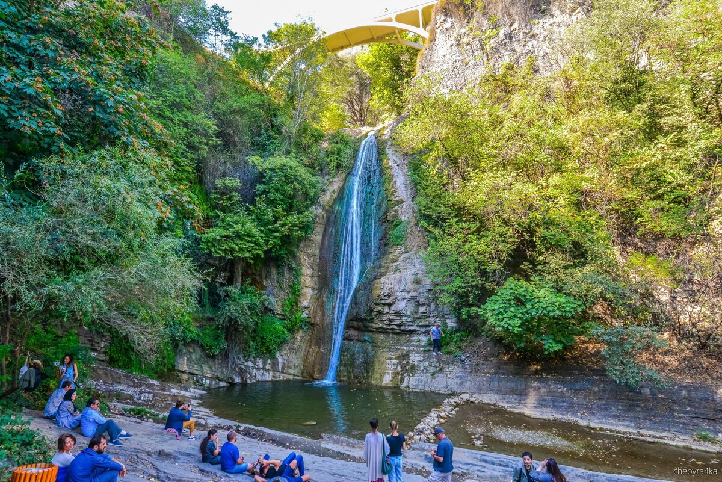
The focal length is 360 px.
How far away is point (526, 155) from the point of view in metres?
13.8

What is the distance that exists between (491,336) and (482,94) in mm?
11914

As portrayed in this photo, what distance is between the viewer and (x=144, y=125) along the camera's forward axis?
8.88m

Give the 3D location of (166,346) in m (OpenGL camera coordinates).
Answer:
(-6.82, -3.72, -12.69)

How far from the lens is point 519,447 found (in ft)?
25.3

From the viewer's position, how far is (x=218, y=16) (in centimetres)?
2123

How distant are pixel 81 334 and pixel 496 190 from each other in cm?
1441

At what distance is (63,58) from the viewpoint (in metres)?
7.43

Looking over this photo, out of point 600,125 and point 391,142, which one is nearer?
point 600,125

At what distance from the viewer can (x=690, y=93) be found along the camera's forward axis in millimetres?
11273

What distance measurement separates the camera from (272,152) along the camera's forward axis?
1930 centimetres

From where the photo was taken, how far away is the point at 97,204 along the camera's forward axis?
21.7ft

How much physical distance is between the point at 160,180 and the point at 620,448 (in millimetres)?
11916

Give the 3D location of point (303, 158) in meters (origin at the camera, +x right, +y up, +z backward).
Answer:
(-3.15, 4.52, -19.80)

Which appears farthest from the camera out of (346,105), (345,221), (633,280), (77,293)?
(346,105)

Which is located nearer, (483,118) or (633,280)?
(633,280)

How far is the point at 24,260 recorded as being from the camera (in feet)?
19.2

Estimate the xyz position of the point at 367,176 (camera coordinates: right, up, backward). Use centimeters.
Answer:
(36, 362, -2030)

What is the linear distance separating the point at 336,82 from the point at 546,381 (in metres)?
21.2

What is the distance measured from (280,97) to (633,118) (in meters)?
18.1

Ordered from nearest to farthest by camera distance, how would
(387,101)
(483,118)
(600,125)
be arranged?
(600,125) → (483,118) → (387,101)

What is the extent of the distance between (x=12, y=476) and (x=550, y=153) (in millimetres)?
15595

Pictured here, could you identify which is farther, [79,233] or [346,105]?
[346,105]
